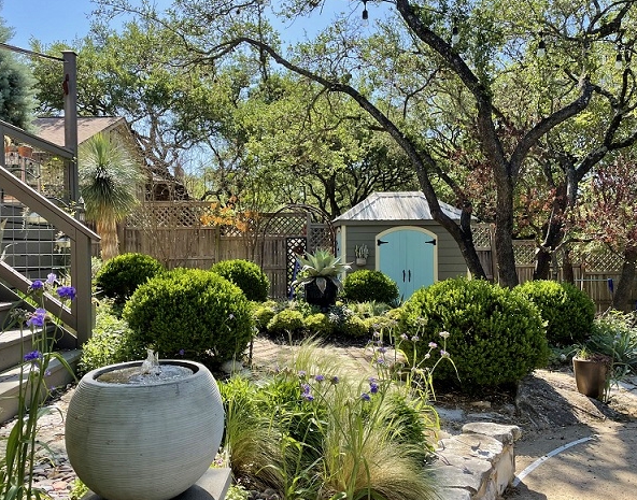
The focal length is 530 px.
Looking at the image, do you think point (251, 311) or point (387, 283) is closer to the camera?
point (251, 311)

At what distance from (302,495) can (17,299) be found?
3201 mm

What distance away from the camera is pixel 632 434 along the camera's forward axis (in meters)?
4.32

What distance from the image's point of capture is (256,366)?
216 inches

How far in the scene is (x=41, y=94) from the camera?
1753cm

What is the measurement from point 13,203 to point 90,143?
13.7 feet

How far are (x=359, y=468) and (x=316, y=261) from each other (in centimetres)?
609

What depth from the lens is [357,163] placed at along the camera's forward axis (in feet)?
60.1

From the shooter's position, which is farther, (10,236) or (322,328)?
(322,328)

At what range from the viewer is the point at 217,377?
16.1 feet

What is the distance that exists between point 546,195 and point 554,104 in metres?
2.11

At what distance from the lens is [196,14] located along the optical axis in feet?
26.3

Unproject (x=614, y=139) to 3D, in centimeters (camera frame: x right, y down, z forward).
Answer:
(647, -242, 1156)

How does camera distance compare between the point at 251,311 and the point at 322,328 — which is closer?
the point at 251,311

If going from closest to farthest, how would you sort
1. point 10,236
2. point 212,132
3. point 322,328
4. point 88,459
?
point 88,459 < point 10,236 < point 322,328 < point 212,132

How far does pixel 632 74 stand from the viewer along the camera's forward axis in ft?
29.2

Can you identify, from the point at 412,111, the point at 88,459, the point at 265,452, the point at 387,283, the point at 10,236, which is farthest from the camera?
the point at 412,111

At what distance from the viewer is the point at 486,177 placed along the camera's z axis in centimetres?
1048

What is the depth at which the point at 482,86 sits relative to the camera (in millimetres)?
7291

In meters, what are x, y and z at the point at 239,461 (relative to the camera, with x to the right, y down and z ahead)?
(-0.38, 1.02, 2.55)

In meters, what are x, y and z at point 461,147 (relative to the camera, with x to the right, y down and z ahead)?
(3.35, -2.40, 12.48)

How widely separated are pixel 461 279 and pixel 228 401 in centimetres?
310

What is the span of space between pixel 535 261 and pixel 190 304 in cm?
869
